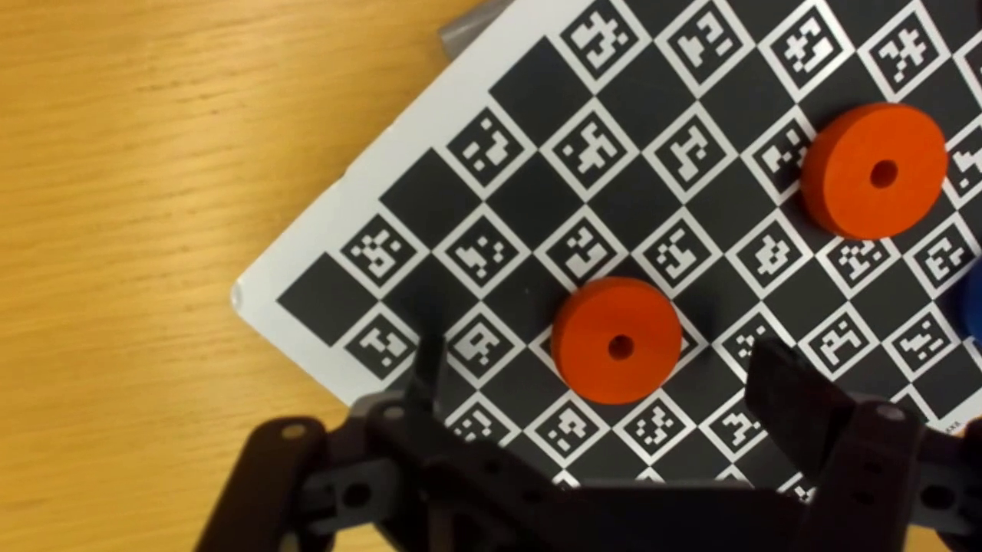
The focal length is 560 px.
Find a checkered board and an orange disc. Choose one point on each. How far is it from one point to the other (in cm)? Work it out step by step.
Checkered board: pixel (588, 159), depth: about 15.2 cm
Orange disc: pixel (615, 326), depth: about 15.5 cm
Offset in the image plane: about 4.6 cm
Depth offset = 15.5 - 15.2 = 0.3 cm
Straight-line distance = sqrt(offset in the image plane^2 + depth offset^2) = sqrt(4.6^2 + 0.3^2) = 4.6 cm
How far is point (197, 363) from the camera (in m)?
0.18
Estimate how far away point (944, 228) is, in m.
0.17
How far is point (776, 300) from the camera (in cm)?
17.0
